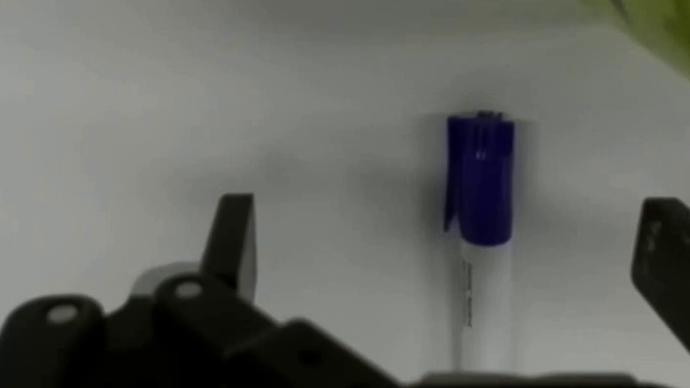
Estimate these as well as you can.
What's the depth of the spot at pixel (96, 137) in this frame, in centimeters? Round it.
About 22 cm
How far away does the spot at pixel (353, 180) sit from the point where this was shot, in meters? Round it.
About 0.22 m
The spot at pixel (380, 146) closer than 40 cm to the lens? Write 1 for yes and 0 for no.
1
